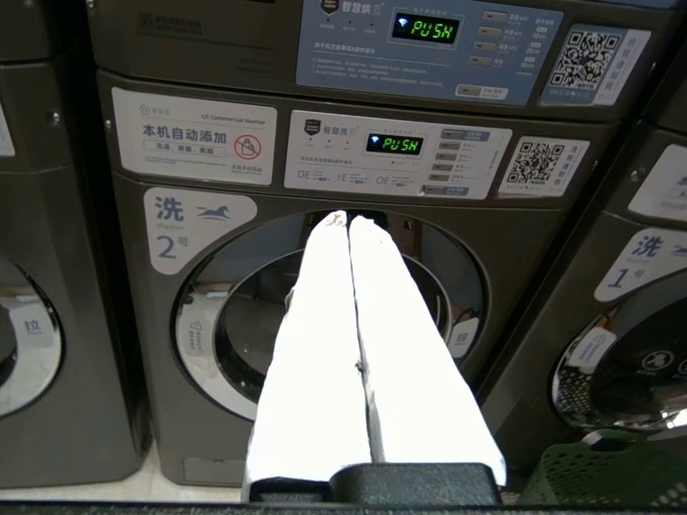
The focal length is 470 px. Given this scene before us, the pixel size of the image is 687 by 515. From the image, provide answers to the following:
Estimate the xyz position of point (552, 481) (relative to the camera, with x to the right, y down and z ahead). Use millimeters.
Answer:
(483, 522, 1127)

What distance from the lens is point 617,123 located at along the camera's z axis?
2.076 ft

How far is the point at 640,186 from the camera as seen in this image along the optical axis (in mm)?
688

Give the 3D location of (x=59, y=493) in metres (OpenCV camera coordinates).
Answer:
(-0.658, 0.546, 1.025)

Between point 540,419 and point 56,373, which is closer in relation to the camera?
point 56,373

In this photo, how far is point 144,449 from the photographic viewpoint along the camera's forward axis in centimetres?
113.7

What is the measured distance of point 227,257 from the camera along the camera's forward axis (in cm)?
67.6

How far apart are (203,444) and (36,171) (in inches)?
26.51

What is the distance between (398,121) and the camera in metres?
0.566

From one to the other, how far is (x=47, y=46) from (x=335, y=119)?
0.330 meters

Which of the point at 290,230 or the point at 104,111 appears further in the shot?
the point at 290,230

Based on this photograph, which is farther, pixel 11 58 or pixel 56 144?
pixel 56 144

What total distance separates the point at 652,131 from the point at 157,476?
121.1 centimetres

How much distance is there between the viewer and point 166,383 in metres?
0.851

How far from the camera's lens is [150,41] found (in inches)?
18.69

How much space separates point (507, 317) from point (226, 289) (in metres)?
0.499

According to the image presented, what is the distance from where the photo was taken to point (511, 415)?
3.391 feet
